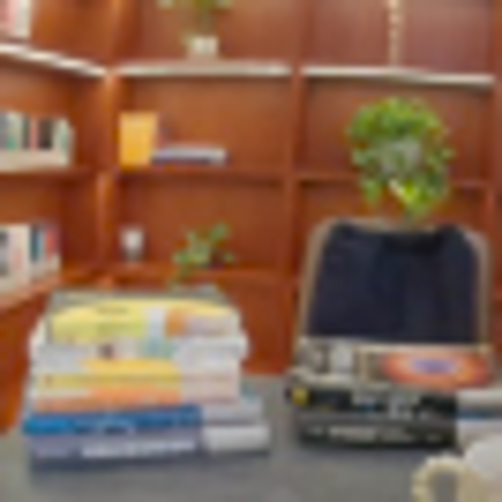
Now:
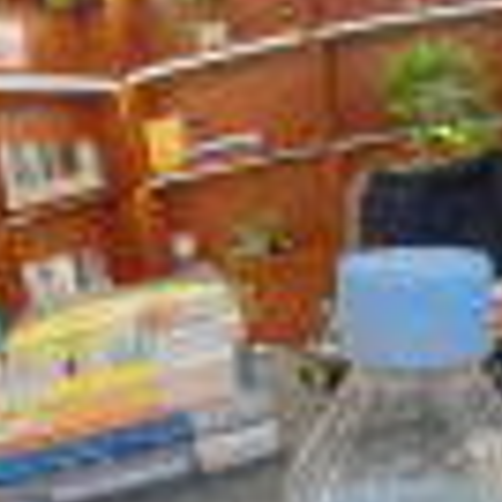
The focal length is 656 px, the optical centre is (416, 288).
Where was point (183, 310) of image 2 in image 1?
[202, 323]
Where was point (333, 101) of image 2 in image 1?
[300, 135]
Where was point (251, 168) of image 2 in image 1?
[210, 181]
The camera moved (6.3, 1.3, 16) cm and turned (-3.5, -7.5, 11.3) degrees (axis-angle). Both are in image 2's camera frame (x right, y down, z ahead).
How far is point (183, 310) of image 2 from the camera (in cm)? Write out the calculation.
Match in image 1: (202, 323)
Lens distortion: too large to triangulate
Depth: about 50.0 cm
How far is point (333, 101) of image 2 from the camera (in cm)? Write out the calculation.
Match in image 1: (300, 135)
Lens distortion: too large to triangulate
Depth: about 251.4 cm
